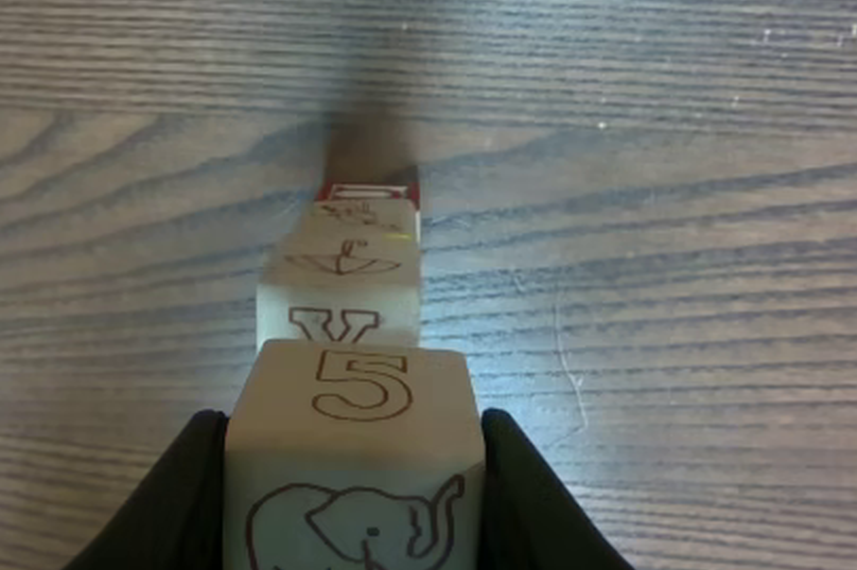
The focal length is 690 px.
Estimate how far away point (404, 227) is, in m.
0.164
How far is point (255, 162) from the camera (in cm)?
21.3
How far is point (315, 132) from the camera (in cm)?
20.9
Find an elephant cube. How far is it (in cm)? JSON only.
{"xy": [357, 450], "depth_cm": 8.0}
